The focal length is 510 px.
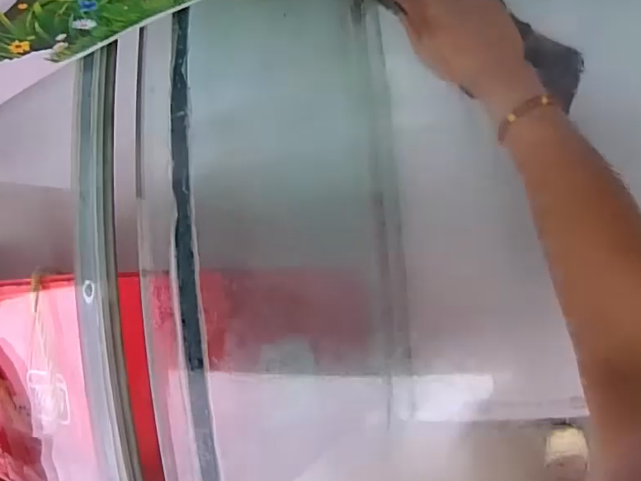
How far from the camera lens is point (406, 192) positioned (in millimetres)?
428

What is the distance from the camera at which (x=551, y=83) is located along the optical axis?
37.4 centimetres

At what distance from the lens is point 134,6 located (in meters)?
0.15

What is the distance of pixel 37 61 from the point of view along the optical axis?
0.568 feet

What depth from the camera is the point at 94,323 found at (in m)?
0.17
